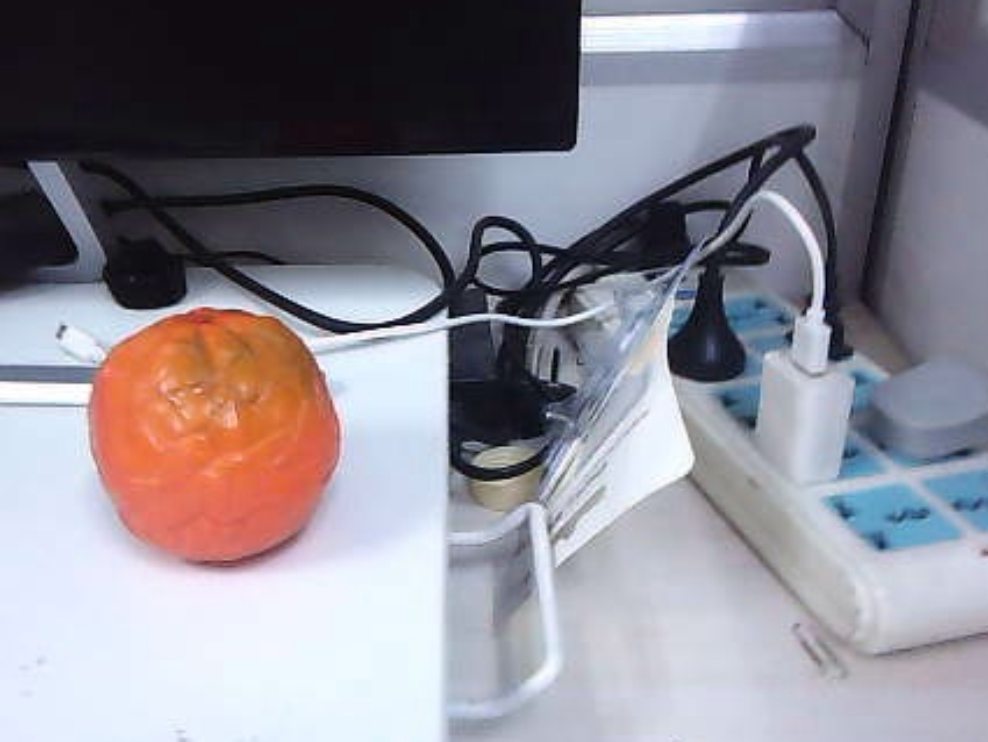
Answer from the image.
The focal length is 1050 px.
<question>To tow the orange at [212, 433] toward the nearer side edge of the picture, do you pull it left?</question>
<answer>yes</answer>
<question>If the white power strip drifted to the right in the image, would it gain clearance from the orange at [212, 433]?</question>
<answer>yes</answer>
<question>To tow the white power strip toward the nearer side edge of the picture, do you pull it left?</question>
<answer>no</answer>
